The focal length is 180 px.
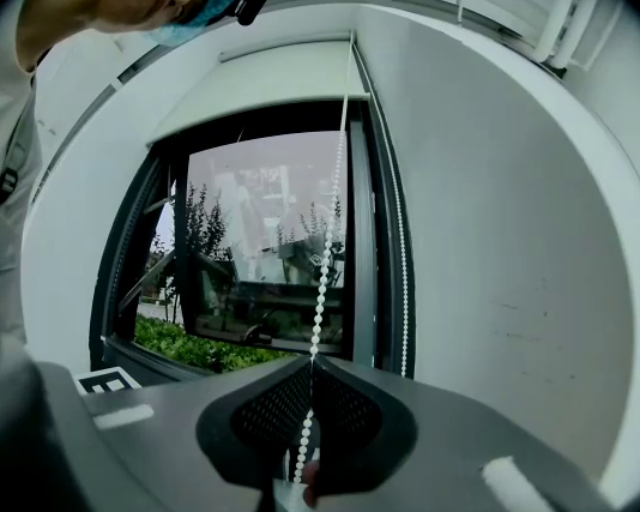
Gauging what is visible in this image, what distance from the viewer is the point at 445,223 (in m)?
0.170

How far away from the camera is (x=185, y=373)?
0.860 ft

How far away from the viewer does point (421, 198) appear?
0.744 feet

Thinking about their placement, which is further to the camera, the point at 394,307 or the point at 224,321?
the point at 224,321

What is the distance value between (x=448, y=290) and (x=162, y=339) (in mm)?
1139

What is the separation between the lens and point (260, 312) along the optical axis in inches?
24.18

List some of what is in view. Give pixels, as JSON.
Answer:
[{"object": "roller blind", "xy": [269, 90]}, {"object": "bead chain", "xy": [324, 270]}]

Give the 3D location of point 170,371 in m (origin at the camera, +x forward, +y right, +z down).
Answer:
(0.260, -0.304, 0.228)

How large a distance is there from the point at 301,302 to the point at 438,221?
50.6cm

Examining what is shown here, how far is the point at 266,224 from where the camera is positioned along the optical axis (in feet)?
1.945

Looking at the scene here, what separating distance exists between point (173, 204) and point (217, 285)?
1.242ft

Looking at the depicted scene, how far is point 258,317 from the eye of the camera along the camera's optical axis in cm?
61.6

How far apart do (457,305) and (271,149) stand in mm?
666

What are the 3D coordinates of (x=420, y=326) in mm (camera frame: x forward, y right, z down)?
(207, 130, 90)

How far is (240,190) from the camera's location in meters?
0.590

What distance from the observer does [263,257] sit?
0.601 m

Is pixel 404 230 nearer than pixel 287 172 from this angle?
Yes

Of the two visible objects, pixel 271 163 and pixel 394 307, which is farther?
pixel 271 163
